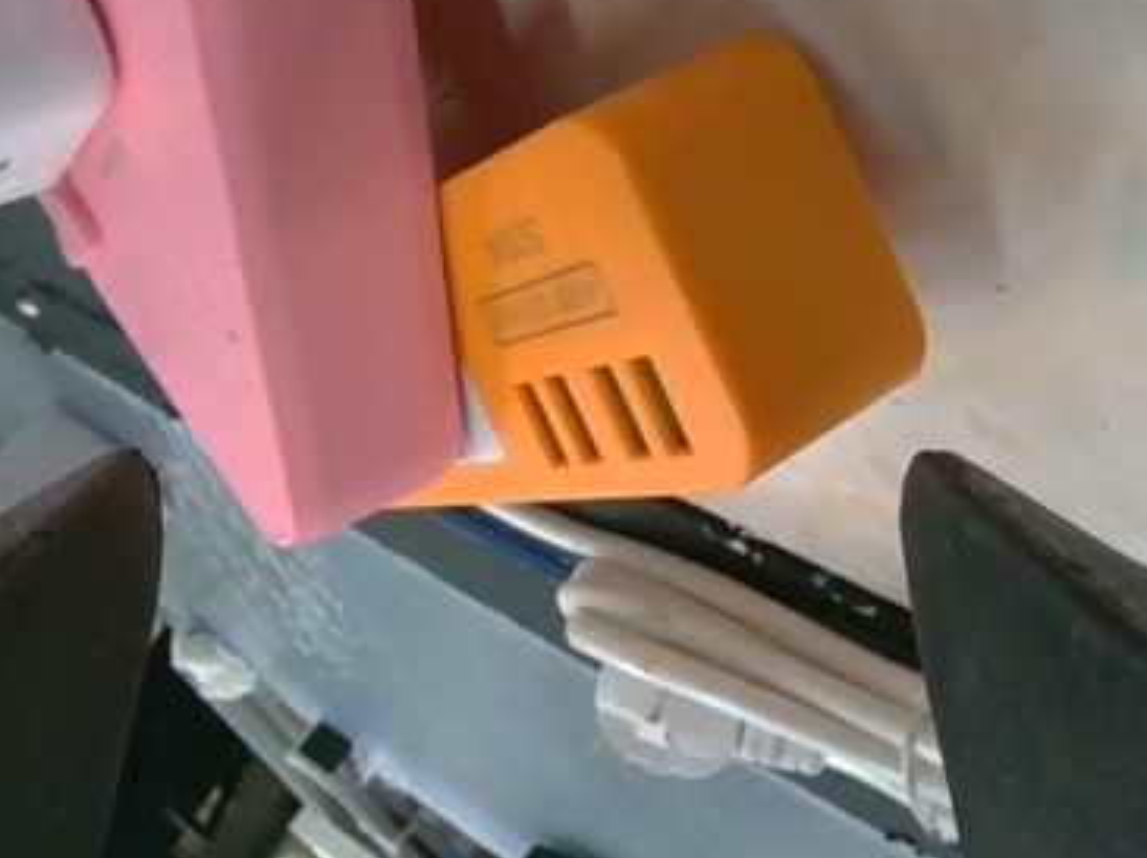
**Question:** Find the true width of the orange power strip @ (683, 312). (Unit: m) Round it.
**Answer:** 0.05 metres

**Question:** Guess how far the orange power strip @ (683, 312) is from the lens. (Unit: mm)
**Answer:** 153 millimetres

